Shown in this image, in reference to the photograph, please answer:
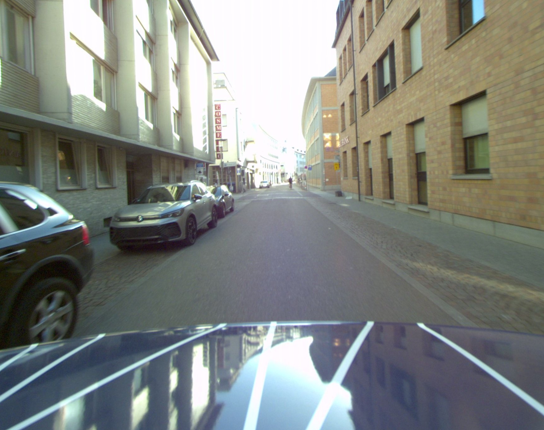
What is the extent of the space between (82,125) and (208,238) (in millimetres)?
4804

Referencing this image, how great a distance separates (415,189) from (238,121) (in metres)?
28.1

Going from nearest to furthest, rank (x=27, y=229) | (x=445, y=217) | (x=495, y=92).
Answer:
(x=27, y=229), (x=495, y=92), (x=445, y=217)

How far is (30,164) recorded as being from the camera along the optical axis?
6770mm

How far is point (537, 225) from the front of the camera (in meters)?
5.49

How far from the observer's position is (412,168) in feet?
36.1

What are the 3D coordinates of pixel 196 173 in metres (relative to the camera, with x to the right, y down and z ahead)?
(-4.92, -2.80, 18.52)

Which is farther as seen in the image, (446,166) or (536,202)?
(446,166)

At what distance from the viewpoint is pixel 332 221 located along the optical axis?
1154cm

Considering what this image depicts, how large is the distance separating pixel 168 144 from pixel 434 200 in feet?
38.7

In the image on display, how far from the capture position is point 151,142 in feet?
41.6

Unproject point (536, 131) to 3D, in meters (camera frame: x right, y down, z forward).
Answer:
(5.04, -1.59, 5.23)

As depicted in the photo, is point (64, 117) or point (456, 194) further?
point (456, 194)

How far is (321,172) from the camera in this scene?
1372 inches

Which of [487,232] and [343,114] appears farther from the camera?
[343,114]

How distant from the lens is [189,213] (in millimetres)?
7281

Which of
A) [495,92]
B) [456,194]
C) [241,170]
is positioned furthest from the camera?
[241,170]

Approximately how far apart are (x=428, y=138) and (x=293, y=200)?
518 inches

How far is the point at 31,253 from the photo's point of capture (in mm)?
2736

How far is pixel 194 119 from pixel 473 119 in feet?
53.0

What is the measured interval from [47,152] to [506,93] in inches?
426

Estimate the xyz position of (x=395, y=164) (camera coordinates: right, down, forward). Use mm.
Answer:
(5347, -2197, 12165)

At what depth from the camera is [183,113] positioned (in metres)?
17.1
